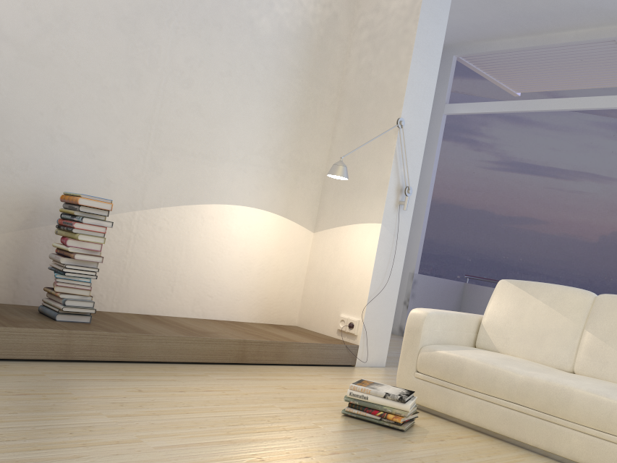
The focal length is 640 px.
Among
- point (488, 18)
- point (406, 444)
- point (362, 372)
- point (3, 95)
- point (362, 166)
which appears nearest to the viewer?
point (406, 444)

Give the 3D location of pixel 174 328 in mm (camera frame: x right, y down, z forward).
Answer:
(-824, 595, 3977)

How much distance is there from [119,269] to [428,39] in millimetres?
2874

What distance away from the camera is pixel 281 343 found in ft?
13.9

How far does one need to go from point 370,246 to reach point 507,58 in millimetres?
4009

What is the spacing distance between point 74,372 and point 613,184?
1001 centimetres

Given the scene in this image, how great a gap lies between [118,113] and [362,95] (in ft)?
6.53

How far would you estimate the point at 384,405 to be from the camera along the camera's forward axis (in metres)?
3.13

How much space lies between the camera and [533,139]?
35.9 feet

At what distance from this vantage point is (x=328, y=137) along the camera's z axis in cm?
533

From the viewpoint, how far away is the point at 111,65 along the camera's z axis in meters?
4.02

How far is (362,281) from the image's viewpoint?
4.85 metres

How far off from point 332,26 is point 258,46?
2.62 feet

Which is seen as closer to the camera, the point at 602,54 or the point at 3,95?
the point at 3,95

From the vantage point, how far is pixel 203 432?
251cm

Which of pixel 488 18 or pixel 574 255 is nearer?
pixel 488 18

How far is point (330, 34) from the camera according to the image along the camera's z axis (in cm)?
523

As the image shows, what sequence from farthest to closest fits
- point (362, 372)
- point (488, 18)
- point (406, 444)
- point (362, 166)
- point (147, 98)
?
1. point (488, 18)
2. point (362, 166)
3. point (362, 372)
4. point (147, 98)
5. point (406, 444)

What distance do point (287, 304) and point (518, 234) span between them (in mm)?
6824

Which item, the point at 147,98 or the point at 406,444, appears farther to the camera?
the point at 147,98

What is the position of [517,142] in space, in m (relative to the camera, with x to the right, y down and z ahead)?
(3.60, -1.53, 10.96)

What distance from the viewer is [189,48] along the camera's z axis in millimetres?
4370

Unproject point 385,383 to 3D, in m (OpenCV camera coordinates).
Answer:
(0.52, 1.03, 4.32)
